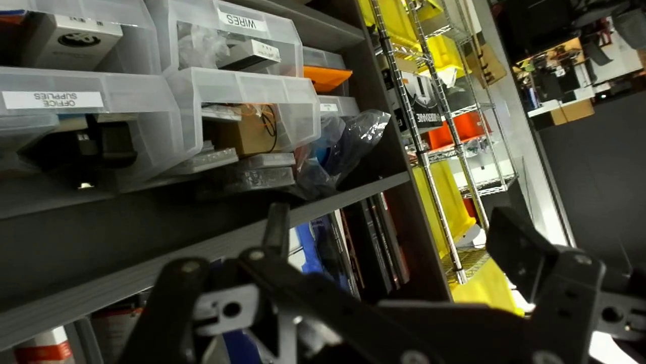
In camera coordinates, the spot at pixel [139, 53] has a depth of 21.1 inches.
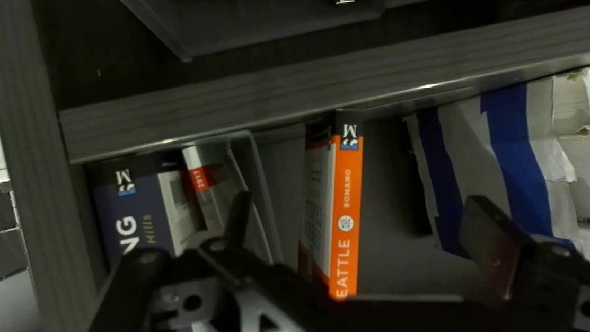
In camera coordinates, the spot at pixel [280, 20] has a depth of 21.9 inches.
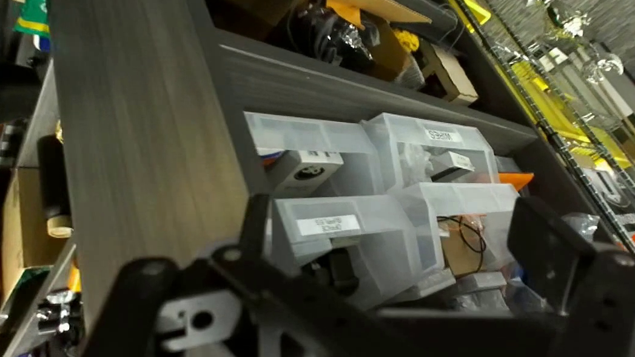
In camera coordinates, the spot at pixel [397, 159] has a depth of 25.0 inches.
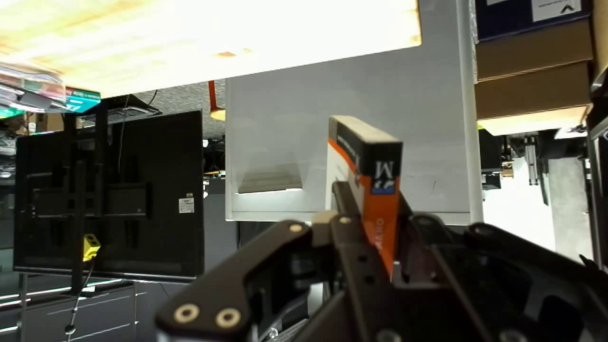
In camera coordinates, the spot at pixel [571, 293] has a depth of 3.8 inches.
